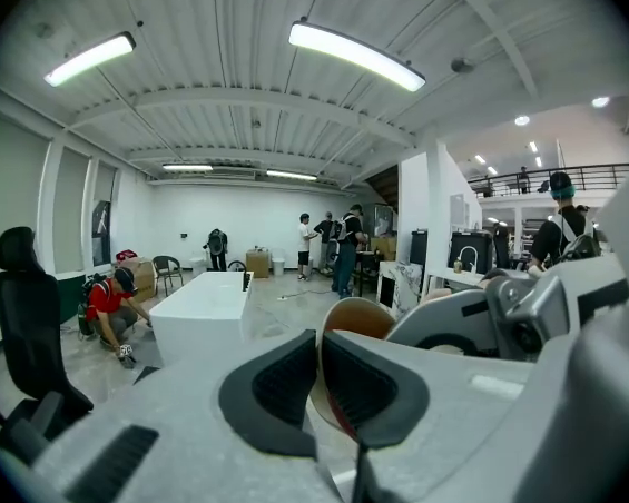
Input: What distance is there between the point at column 374, row 130 and the point at column 269, row 145? Answer in m.
Output: 2.06 m
Input: Estimate depth: the point at column 202, row 288. Answer in m.
Output: 1.57 m
Input: please estimate depth for the point at column 402, row 223
Answer in m.
Output: 2.92 m
